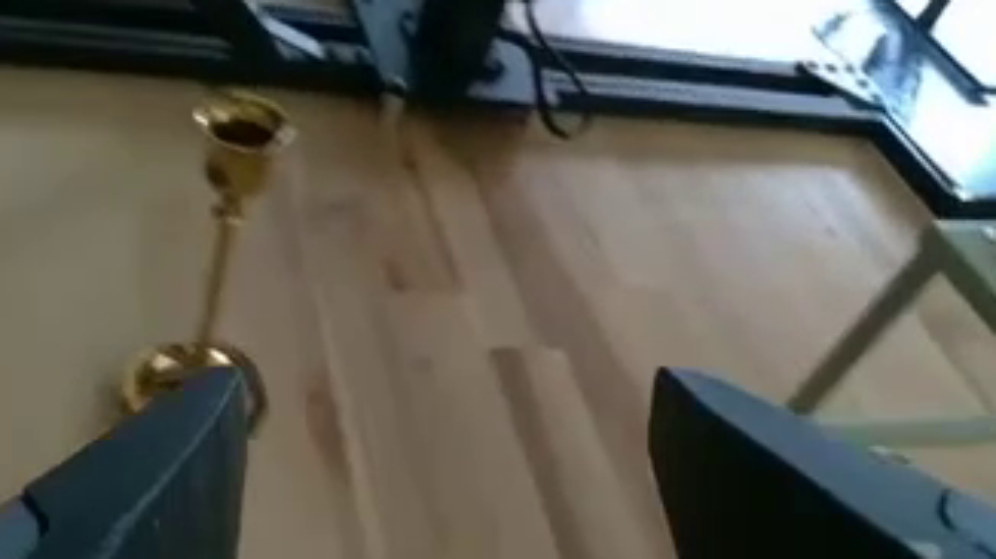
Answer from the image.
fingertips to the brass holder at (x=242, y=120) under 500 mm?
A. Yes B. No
A
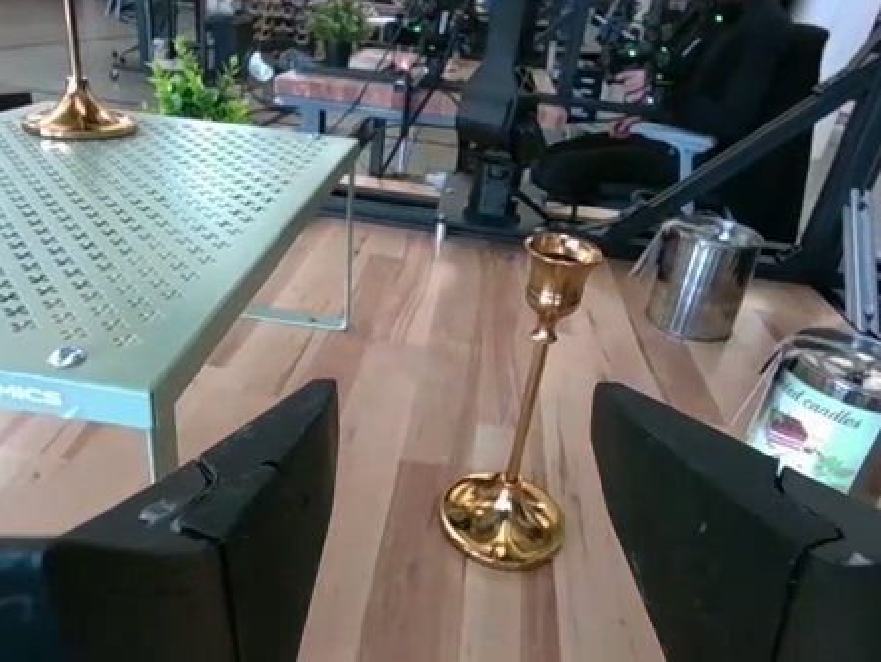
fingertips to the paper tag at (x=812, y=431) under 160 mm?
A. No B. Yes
A
